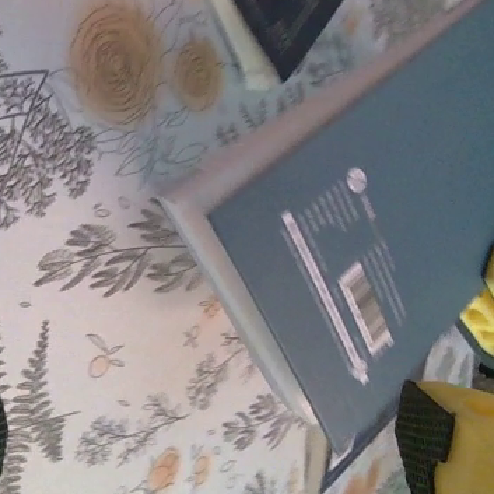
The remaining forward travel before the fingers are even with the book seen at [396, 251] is 8.1 cm.
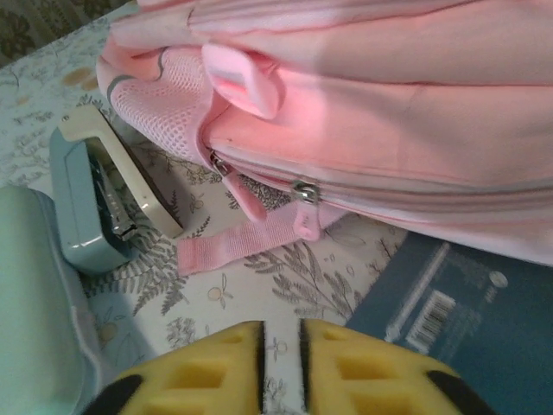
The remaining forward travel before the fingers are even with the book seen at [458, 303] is 5.6 cm.
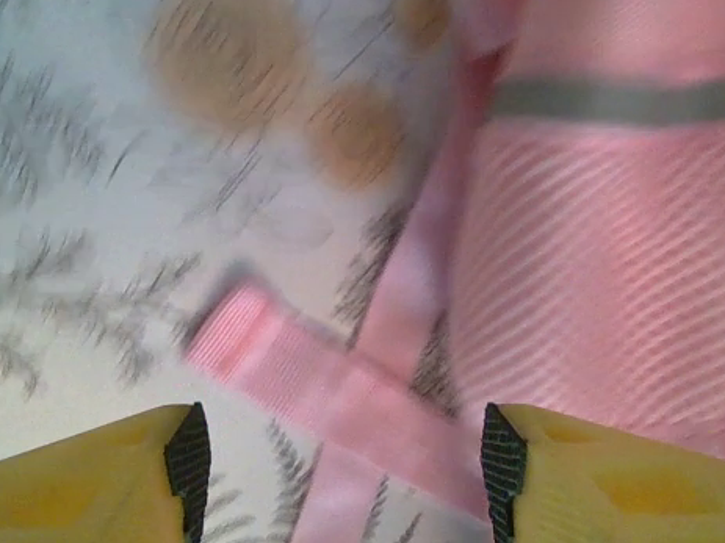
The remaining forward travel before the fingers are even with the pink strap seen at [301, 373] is 6.5 cm.
